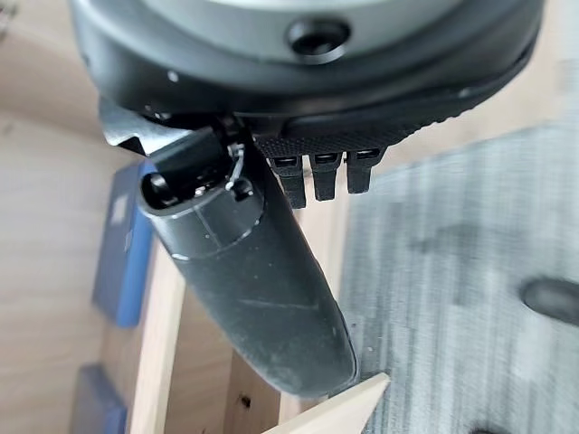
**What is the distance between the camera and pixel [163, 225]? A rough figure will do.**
0.06 m.

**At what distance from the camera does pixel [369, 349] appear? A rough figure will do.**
0.66 m.

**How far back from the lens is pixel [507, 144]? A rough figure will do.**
0.53 m.

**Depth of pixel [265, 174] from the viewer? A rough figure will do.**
0.07 m.

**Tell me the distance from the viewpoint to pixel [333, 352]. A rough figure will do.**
0.09 m.

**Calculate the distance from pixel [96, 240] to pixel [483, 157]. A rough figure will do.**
0.83 m.

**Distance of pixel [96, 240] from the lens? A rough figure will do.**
0.60 m.

